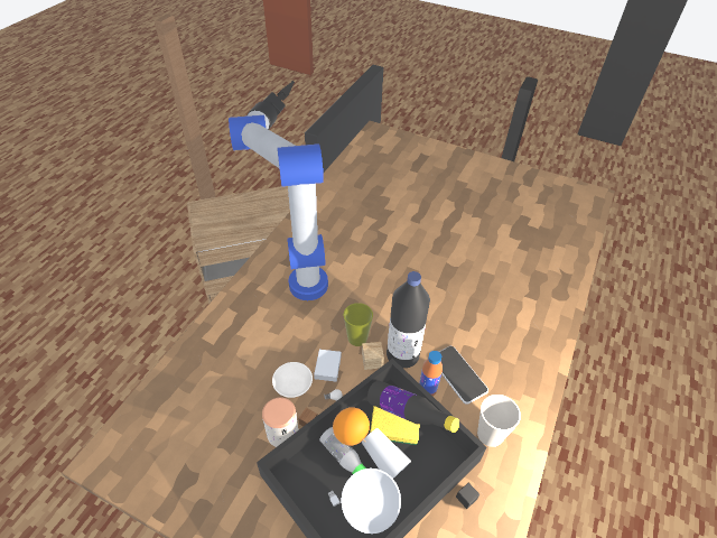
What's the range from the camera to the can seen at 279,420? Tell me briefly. About 3.8 feet from the camera.
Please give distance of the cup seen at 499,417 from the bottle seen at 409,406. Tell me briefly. Around 0.8 feet, point to point.
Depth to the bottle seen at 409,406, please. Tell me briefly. I'd say 3.8 feet.
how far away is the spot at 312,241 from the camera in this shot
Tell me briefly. 4.5 feet, roughly.
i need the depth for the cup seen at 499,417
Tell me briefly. Maybe 4.1 feet.
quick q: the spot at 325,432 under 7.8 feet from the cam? Yes
